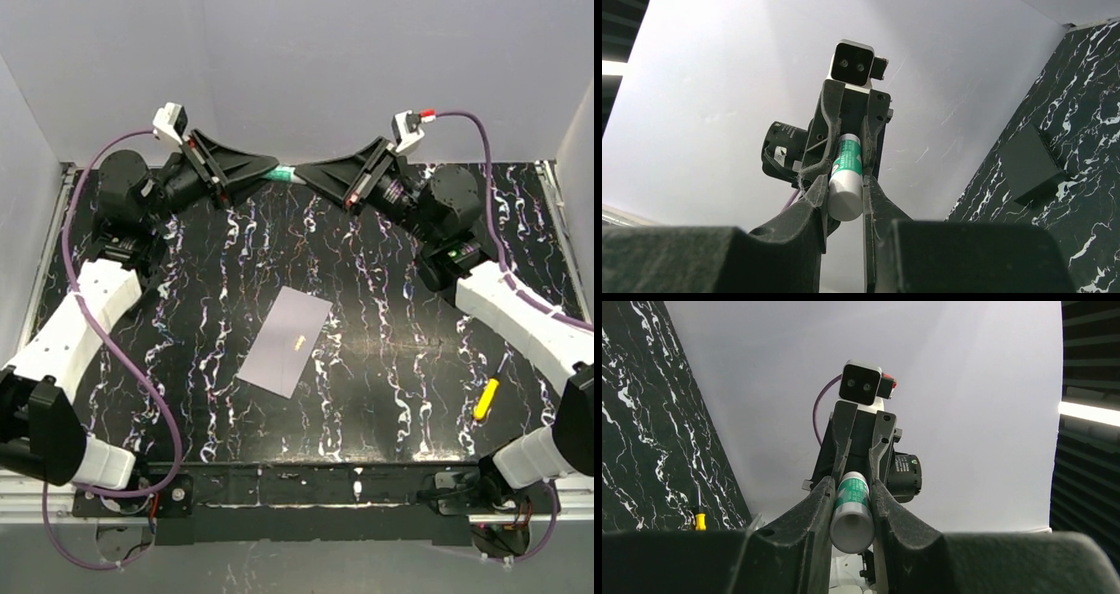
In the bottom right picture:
Q: What depth does the camera see the glue stick at (x=852, y=512) at? Reply in plain English.
A: Depth: 11.0 centimeters.
Q: i need the depth for the spot at pixel (x=686, y=439)
Reply in plain English.
A: 61.1 centimeters from the camera.
Q: What is the depth value of the spot at pixel (x=805, y=473)? Reply in plain English.
A: Roughly 82.3 centimeters from the viewpoint.
Q: Compare the depth of the spot at pixel (x=872, y=578) and the spot at pixel (x=988, y=374). Which is farther? Reply in plain English.
A: I'd go with the spot at pixel (x=988, y=374).
Q: depth from camera for the spot at pixel (x=984, y=318)
Reply in plain English.
A: Close to 66.0 centimeters.
Q: Please report the distance between the lens and the spot at pixel (x=1116, y=469). Reply in plain English.
A: Roughly 220.0 centimeters.
